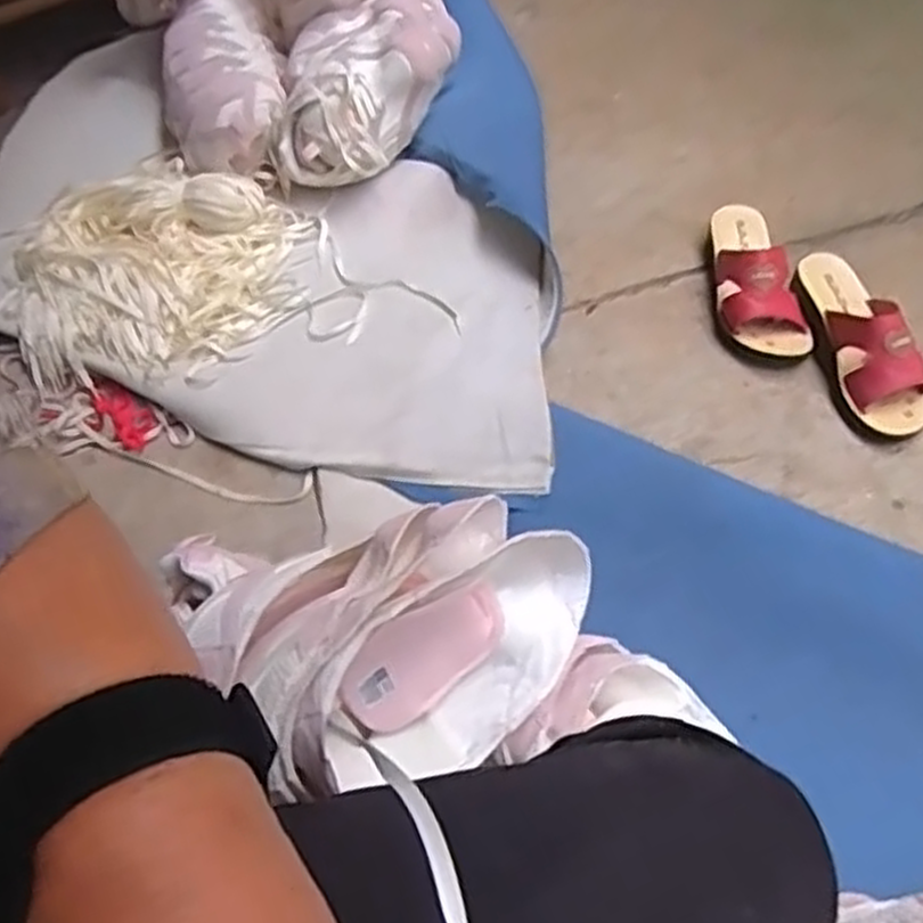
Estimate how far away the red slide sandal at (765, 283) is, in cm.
101.9
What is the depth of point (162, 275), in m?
1.065
